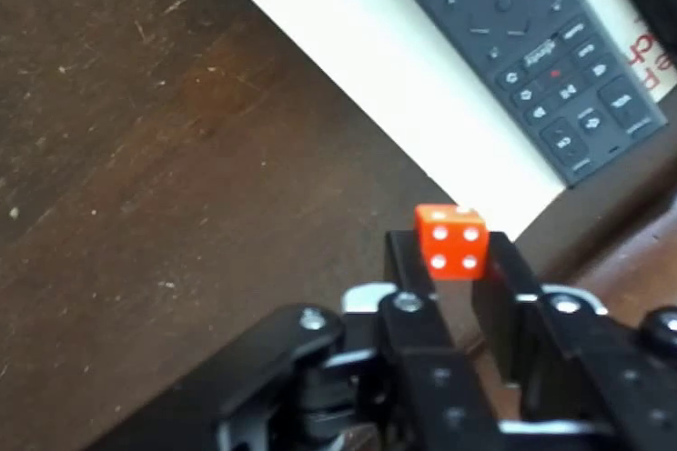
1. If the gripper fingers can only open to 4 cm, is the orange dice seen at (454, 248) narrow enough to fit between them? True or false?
true
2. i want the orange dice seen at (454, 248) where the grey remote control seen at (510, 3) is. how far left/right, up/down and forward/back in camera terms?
right: 3 cm, up: 8 cm and forward: 7 cm
